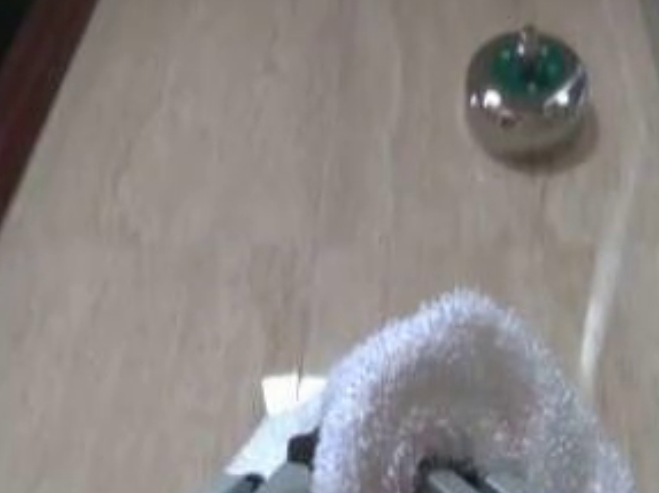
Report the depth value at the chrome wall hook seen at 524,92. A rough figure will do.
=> approx. 52 centimeters
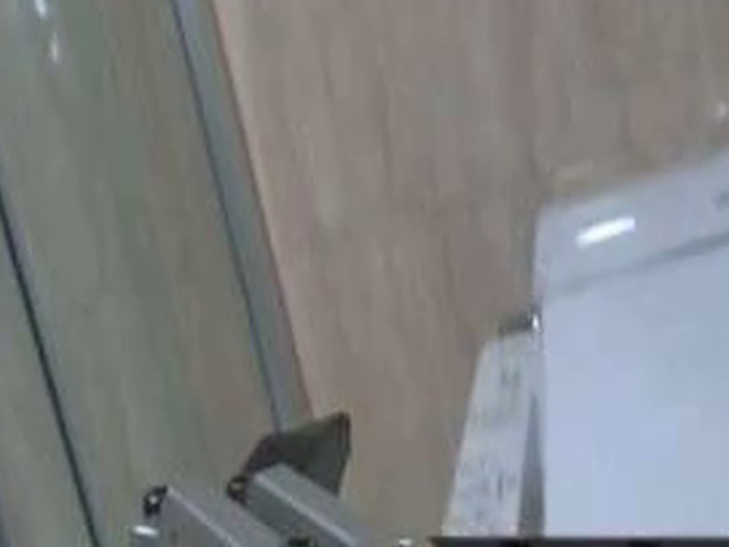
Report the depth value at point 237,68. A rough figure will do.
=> approx. 100 centimeters
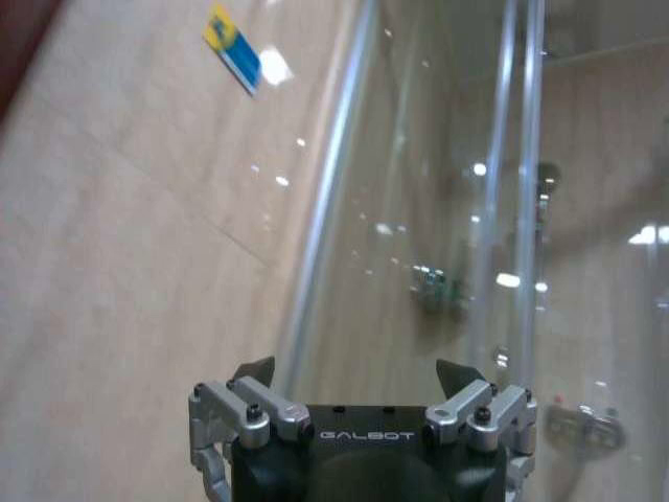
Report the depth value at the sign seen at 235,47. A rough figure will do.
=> approx. 61 centimeters
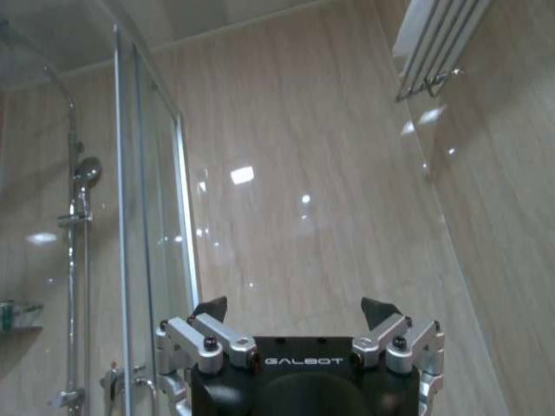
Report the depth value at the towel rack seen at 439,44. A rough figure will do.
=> approx. 79 centimeters
